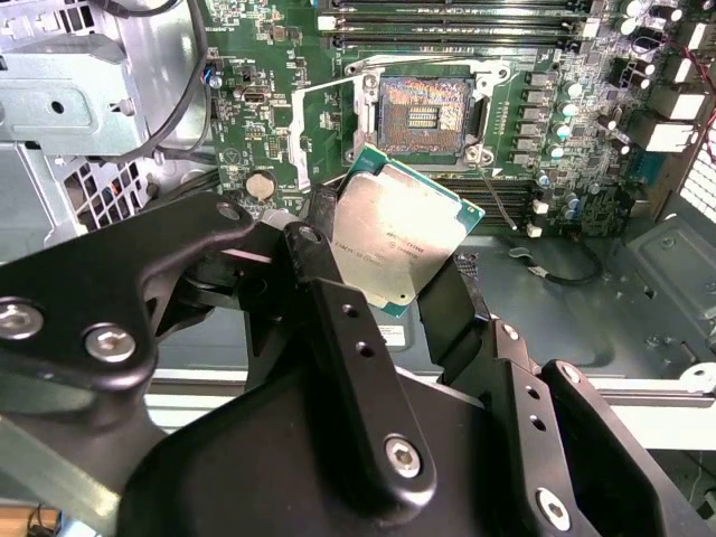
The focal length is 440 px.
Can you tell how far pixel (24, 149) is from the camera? 9 in.
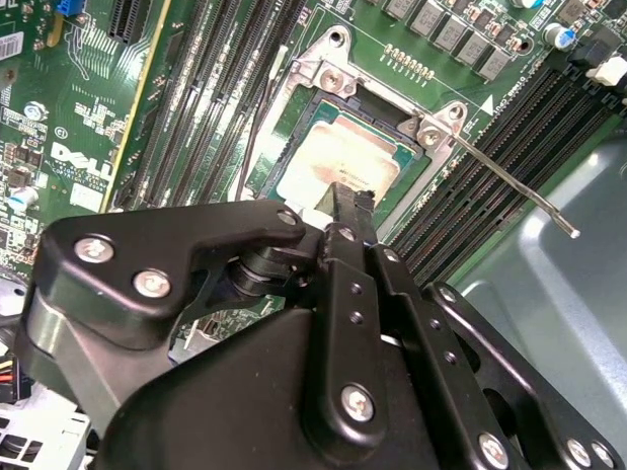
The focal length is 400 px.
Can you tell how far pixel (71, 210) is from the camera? 7 in.
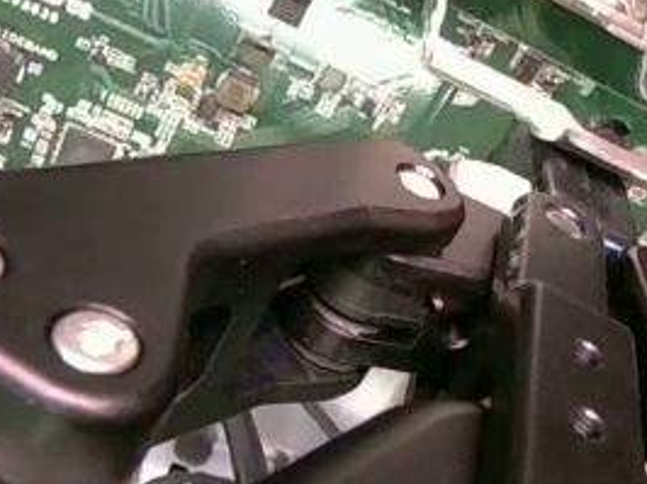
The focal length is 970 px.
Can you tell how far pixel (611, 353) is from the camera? 4 in.
